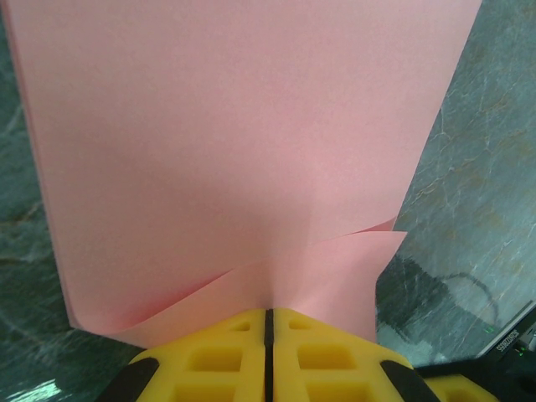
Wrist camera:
how far do my fingers have to go to hit the paper at <214, 137>, each way
a) 10 mm left, 56 mm up, 7 mm back
b) 10 mm left, 56 mm down, 7 mm back
a
